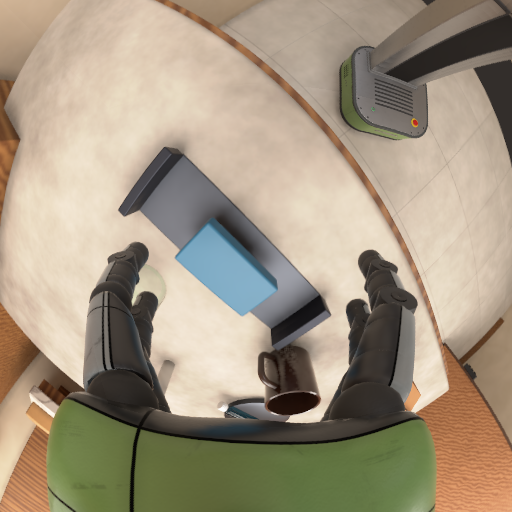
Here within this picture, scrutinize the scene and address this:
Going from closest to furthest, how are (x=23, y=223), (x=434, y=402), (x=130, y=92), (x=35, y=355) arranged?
(x=130, y=92) < (x=23, y=223) < (x=35, y=355) < (x=434, y=402)

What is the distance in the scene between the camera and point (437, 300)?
57.28 inches

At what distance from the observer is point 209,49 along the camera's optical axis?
0.18m

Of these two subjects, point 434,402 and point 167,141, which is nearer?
point 167,141

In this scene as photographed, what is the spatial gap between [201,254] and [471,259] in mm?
2276

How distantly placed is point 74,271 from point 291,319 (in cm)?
40.4

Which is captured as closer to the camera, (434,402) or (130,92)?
(130,92)

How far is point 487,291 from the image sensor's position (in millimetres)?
1442

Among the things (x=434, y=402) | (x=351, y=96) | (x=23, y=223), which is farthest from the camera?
(x=434, y=402)

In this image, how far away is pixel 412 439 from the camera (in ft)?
0.07

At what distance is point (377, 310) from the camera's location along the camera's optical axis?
6.9 centimetres

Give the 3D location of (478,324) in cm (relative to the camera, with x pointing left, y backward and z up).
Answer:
(-283.1, -164.0, -87.2)

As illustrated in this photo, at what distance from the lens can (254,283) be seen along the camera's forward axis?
0.796 feet

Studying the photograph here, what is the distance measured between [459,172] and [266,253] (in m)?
1.76

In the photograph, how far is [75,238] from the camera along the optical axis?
0.943ft

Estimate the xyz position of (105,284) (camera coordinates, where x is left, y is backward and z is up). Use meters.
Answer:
(0.061, -0.074, -0.012)

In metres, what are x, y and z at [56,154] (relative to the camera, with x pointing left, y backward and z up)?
(0.334, -0.228, 0.170)

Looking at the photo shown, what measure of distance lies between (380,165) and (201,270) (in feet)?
4.18

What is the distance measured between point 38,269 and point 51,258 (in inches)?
3.16

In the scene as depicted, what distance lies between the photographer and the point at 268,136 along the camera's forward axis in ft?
0.77

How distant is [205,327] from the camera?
0.35m

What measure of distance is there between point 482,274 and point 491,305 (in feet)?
2.63
